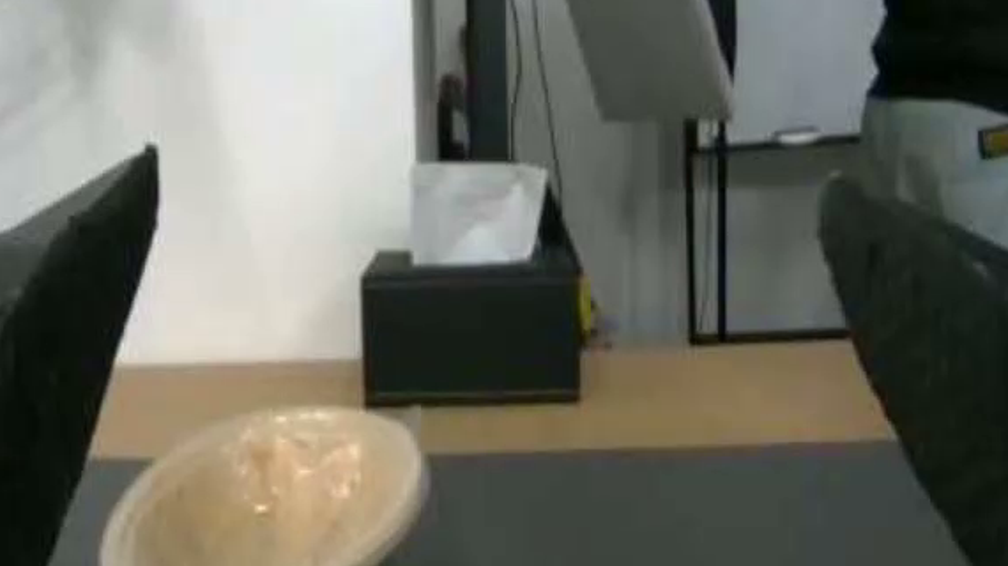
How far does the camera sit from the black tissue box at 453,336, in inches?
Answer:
About 30.8 in from the camera.
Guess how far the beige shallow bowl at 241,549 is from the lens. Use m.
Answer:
Close to 0.486 m.
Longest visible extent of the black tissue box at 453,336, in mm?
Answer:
It measures roughly 194 mm.
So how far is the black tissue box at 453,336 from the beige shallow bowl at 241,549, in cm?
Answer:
Close to 33.0 cm.
